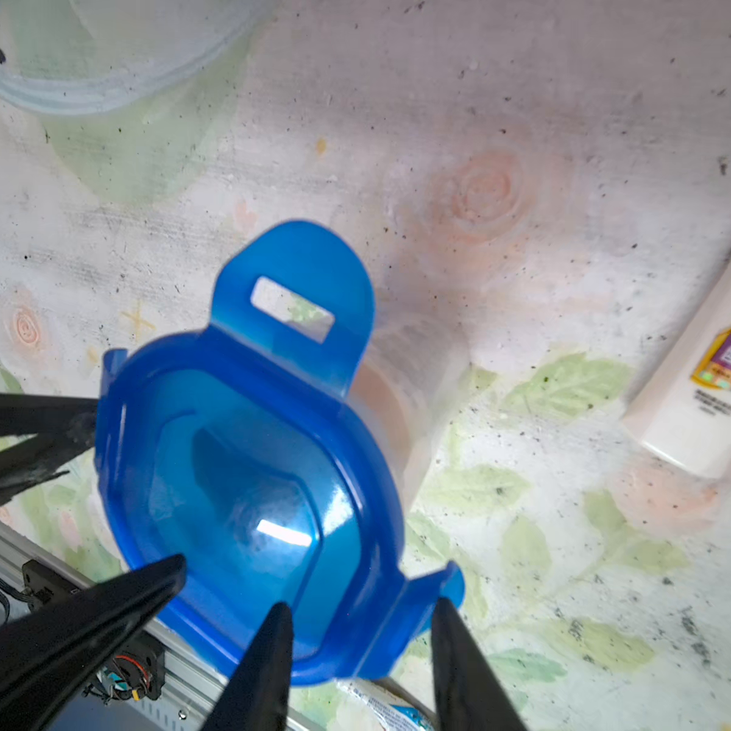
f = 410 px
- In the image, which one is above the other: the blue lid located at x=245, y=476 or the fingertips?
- The blue lid located at x=245, y=476.
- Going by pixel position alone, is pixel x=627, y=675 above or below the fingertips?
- Below.
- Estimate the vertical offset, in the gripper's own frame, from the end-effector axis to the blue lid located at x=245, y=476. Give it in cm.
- Up by 2.7 cm.
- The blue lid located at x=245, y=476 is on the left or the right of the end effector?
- Left.
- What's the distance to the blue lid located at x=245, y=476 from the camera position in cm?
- 9.6 cm.
